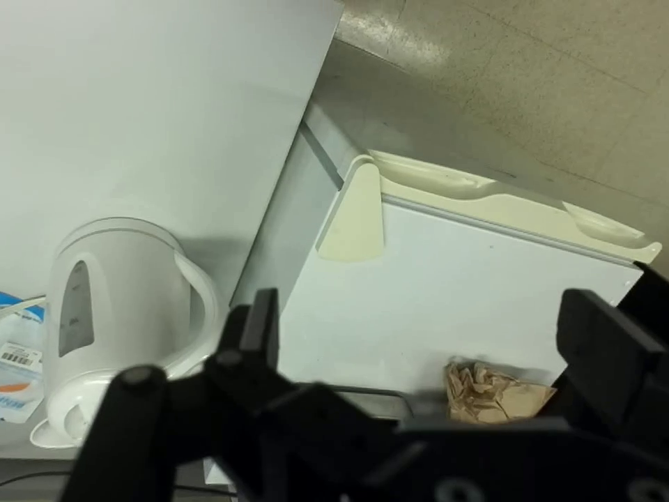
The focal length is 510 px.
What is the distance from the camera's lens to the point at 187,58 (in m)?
0.542

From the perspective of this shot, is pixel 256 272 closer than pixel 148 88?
No

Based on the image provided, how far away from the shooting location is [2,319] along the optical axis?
2.146 ft

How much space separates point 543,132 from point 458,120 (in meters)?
0.881

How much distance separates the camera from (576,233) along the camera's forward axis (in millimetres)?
647

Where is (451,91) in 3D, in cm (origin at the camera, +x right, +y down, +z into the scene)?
(34.9, -47.4, 153.1)

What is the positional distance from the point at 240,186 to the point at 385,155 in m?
0.209

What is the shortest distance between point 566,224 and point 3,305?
712 mm

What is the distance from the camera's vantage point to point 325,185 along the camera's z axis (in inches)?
21.82

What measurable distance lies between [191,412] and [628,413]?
0.105 m

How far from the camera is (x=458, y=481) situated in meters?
0.075

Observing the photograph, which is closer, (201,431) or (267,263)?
(201,431)

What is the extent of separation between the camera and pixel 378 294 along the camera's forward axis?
616mm

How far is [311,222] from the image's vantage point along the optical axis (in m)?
0.572

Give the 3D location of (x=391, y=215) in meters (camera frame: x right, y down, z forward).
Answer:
(0.061, -0.039, 0.553)

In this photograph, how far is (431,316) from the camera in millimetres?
658

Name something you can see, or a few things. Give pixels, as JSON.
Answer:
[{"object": "coffeemaker", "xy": [372, 403]}]
